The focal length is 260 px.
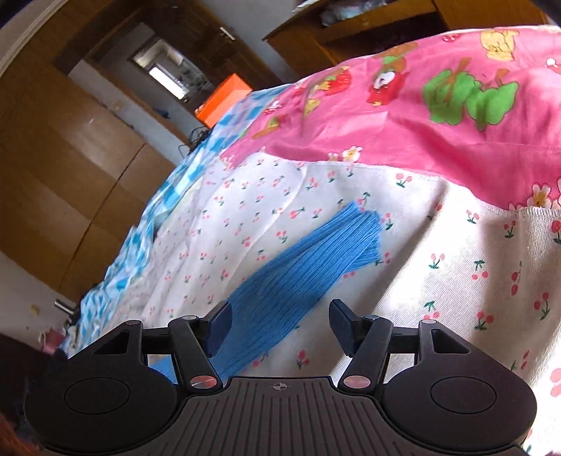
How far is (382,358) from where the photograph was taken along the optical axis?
65 mm

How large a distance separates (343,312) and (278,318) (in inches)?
3.89

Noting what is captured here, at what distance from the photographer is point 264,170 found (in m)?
0.35

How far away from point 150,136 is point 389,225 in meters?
2.50

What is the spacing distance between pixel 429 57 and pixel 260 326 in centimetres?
32.2

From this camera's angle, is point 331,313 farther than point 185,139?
No

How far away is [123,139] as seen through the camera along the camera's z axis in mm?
1785

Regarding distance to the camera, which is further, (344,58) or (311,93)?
(344,58)

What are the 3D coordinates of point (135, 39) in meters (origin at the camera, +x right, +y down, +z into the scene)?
(-2.107, -2.930, 2.475)

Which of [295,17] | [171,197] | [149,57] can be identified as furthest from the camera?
[149,57]

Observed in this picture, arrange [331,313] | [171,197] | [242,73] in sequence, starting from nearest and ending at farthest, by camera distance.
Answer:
[331,313] < [171,197] < [242,73]

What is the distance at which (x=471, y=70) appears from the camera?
0.478ft

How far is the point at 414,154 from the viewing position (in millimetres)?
185

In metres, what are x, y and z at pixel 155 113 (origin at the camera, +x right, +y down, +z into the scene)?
(-1.335, -1.366, 2.291)

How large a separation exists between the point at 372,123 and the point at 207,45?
263.0 centimetres

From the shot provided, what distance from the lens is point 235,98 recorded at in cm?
93.0

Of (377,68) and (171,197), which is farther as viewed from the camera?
(171,197)

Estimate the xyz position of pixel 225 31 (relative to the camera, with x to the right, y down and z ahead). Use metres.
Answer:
(-0.482, -1.809, 1.665)

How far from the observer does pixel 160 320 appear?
35.4 cm

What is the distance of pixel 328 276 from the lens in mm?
194

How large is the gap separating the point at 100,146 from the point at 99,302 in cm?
154.1

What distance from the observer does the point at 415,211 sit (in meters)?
0.17

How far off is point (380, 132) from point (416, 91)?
0.216 ft
